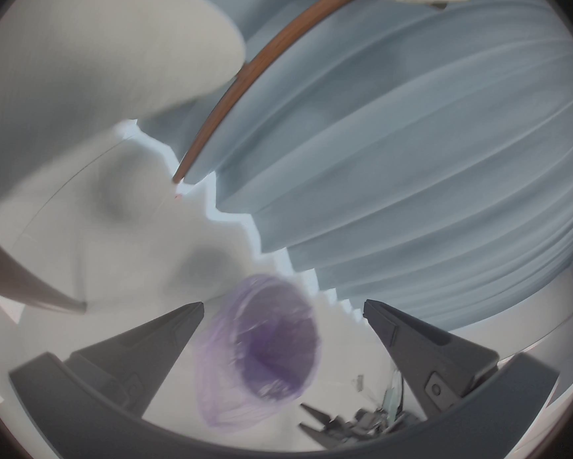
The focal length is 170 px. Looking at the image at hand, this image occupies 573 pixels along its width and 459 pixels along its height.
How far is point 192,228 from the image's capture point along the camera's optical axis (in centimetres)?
46.1

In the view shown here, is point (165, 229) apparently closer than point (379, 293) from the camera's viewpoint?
Yes

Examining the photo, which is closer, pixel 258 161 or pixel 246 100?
pixel 246 100

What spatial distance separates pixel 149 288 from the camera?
0.319 m

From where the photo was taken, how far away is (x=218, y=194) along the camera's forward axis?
52.4cm

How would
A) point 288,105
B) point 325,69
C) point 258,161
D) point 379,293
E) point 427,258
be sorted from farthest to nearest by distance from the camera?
point 379,293, point 427,258, point 258,161, point 288,105, point 325,69

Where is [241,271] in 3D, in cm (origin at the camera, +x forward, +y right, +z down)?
(55.1, -14.8, 13.9)

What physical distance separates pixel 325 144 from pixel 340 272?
0.544 metres

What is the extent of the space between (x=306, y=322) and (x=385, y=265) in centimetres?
41.5

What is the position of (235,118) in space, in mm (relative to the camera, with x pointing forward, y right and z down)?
(310, -106, -232)

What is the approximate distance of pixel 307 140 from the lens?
305 millimetres

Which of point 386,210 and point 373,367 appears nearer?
point 386,210

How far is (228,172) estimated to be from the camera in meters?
0.504

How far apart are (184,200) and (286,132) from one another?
1.170 ft

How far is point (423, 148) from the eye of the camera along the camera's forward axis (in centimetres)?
29.0

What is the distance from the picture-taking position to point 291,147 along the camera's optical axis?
327 mm

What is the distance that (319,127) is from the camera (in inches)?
11.70

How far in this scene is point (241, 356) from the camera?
0.220 meters

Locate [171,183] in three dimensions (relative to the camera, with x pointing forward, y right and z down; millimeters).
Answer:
(448, -350, -137)

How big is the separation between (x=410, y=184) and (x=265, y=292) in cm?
36.9

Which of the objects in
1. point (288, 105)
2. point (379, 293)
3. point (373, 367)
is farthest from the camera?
point (373, 367)

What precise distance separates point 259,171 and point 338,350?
0.937 meters

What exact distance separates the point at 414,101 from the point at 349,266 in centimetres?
60.0
